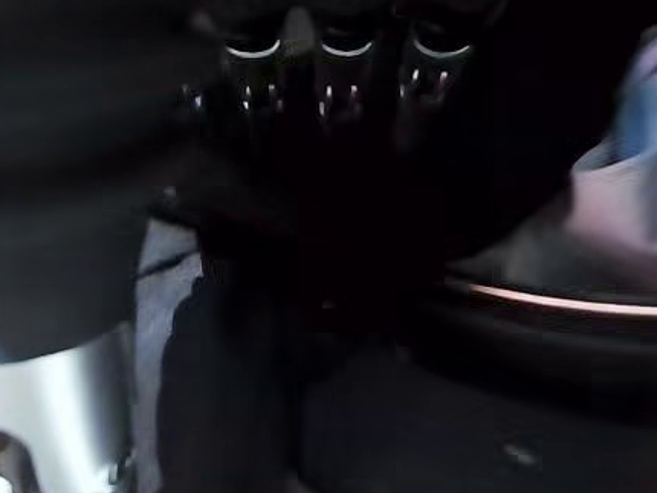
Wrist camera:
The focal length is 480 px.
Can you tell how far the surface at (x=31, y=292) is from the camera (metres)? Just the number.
0.060
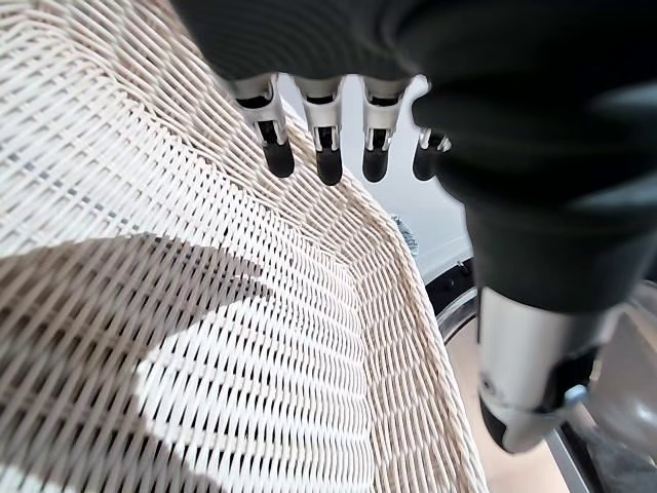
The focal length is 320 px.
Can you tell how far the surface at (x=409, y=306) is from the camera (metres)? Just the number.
0.284
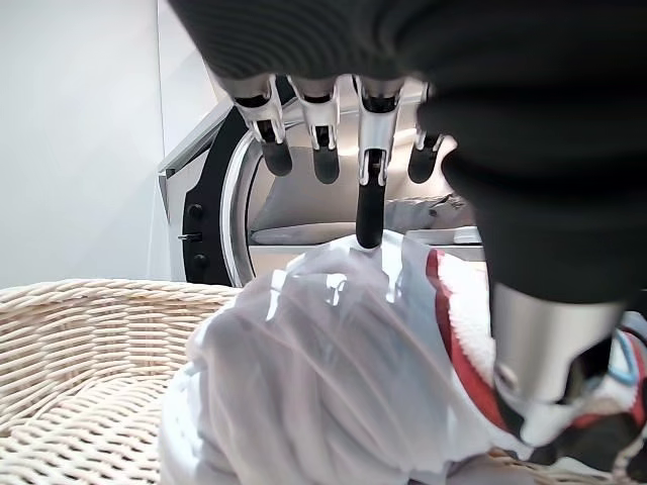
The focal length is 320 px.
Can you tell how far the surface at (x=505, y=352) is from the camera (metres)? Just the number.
0.075
